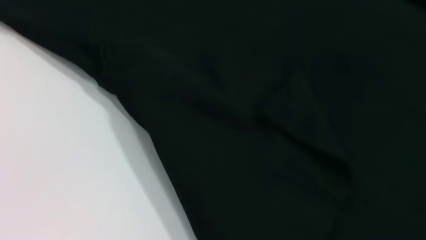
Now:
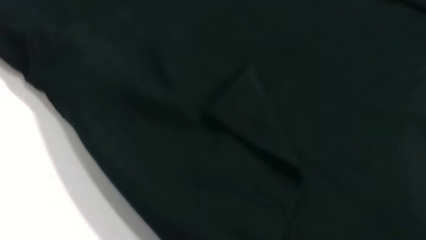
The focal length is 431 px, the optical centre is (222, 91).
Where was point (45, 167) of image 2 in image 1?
[116, 157]
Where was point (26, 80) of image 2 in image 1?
[99, 85]
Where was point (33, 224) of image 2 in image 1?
[108, 204]
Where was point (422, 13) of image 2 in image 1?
out of view
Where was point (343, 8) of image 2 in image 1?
[391, 20]
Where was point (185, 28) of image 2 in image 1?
[237, 40]
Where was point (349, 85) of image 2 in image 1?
[399, 90]
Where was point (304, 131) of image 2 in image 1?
[354, 131]
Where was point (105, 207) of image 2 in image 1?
[169, 192]
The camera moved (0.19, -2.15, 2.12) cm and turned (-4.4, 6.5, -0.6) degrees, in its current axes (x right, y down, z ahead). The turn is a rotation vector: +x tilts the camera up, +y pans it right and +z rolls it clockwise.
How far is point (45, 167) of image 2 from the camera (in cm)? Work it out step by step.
Match in image 1: (116, 157)
Lens distortion: small
With the camera's turn undone = (116, 157) rotated by (4.4, -6.5, 0.6) degrees = (63, 124)
Parallax in y = 124 - 167 = -43 px
Pixels from centre = 124 - 91 = 33 px
Depth = (focal length * move down - pixels from centre * move ahead) / parallax = (431 * (-2.15) - 33 * 2.12) / (-43) = (-926.65 - 69.96) / (-43) = -996.61 / (-43) = 23.2 cm
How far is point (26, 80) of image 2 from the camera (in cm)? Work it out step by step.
Match in image 1: (99, 85)
Lens distortion: small
With the camera's turn undone = (99, 85) rotated by (4.4, -6.5, 0.6) degrees = (44, 49)
Parallax in y = 49 - 80 = -31 px
Pixels from centre = 49 - 91 = -42 px
Depth = (focal length * move down - pixels from centre * move ahead) / parallax = (431 * (-2.15) - (-42) * 2.12) / (-31) = (-926.65 - (-89.04)) / (-31) = -837.61 / (-31) = 27.0 cm
